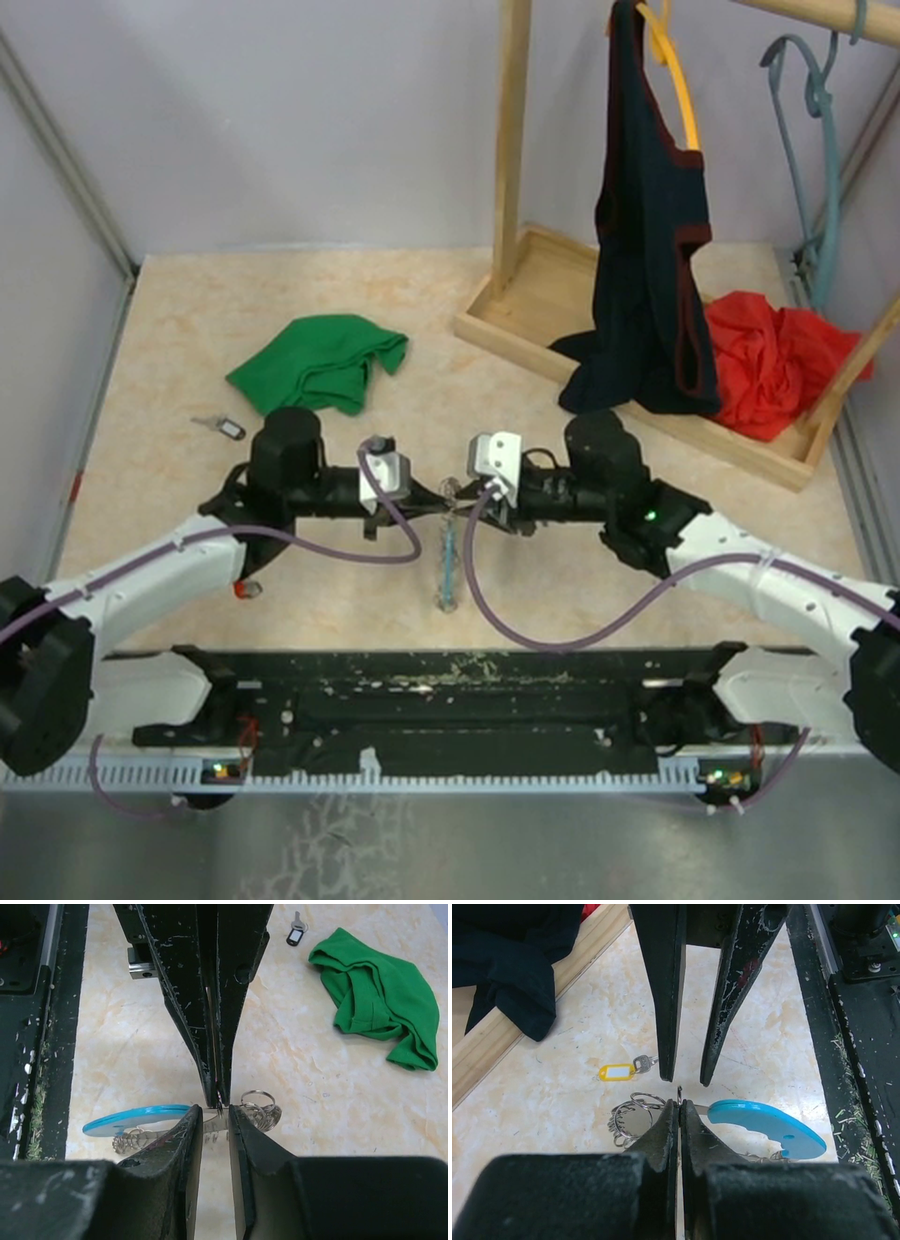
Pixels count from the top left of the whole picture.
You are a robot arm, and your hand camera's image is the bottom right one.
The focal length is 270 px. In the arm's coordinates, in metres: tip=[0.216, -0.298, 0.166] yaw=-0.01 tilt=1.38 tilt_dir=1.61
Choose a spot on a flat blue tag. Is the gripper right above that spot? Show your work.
Flat blue tag: pixel (767, 1122)
Spot straight below the gripper: (717, 1161)
Offset right in the image ≈ 0.045 m
Offset up in the image ≈ -0.006 m, ignoring height (the point only appears above the landing spot because of the viewpoint)
Image right, in the arm's axes = (cos(yaw), sin(yaw)) = (cos(-0.01), sin(-0.01)) = (1.000, -0.010)
Image up, in the arm's axes = (-sin(yaw), cos(yaw)) = (0.010, 1.000)
Move = offset right × image right + offset up × image up = 0.045 × (1.000, -0.010) + (-0.006) × (0.010, 1.000) = (0.045, -0.006) m
Target = tip + move = (0.216, -0.298) + (0.045, -0.006) = (0.261, -0.304) m
Distance to move = √(0.045² + (-0.006)²) = 0.045 m
Lined up (within 0.02 m)? 0.045 ≥ 0.02, so no
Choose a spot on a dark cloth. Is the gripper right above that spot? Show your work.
Dark cloth: pixel (501, 967)
Spot straight below the gripper: (717, 1161)
Offset right in the image ≈ -0.244 m
Offset up in the image ≈ 0.224 m
Image right, in the arm's axes = (cos(yaw), sin(yaw)) = (cos(-0.01), sin(-0.01)) = (1.000, -0.010)
Image up, in the arm's axes = (-sin(yaw), cos(yaw)) = (0.010, 1.000)
Move = offset right × image right + offset up × image up = -0.244 × (1.000, -0.010) + 0.224 × (0.010, 1.000) = (-0.242, 0.226) m
Target = tip + move = (0.216, -0.298) + (-0.242, 0.226) = (-0.026, -0.072) m
Distance to move = √((-0.242)² + 0.226²) = 0.331 m
Lined up (within 0.02 m)? 0.331 ≥ 0.02, so no
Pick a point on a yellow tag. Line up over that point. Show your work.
Yellow tag: pixel (617, 1072)
Spot straight below the gripper: (717, 1161)
Offset right in the image ≈ -0.119 m
Offset up in the image ≈ 0.112 m
Image right, in the arm's axes = (cos(yaw), sin(yaw)) = (cos(-0.01), sin(-0.01)) = (1.000, -0.010)
Image up, in the arm's axes = (-sin(yaw), cos(yaw)) = (0.010, 1.000)
Move = offset right × image right + offset up × image up = -0.119 × (1.000, -0.010) + 0.112 × (0.010, 1.000) = (-0.118, 0.113) m
Target = tip + move = (0.216, -0.298) + (-0.118, 0.113) = (0.098, -0.185) m
Distance to move = √((-0.118)² + 0.113²) = 0.163 m
Lined up already (within 0.02 m)? 0.163 ≥ 0.02, so no
